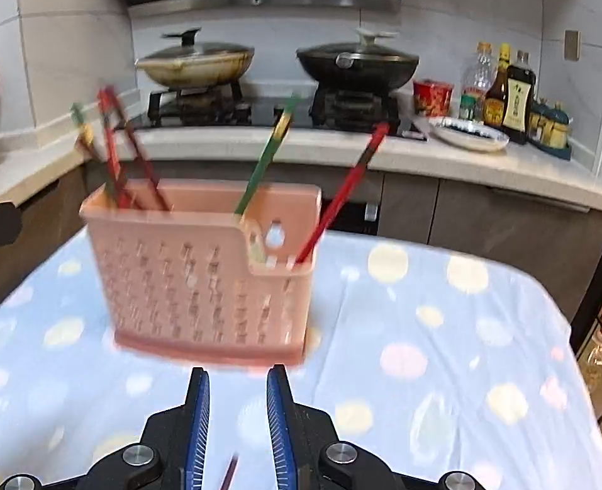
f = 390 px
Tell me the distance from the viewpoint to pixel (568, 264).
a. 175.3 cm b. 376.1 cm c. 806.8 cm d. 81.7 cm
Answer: d
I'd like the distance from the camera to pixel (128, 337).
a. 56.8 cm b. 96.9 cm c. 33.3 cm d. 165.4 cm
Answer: c
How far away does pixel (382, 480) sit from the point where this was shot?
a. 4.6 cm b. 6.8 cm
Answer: b
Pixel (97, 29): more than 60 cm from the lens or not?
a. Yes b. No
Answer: a
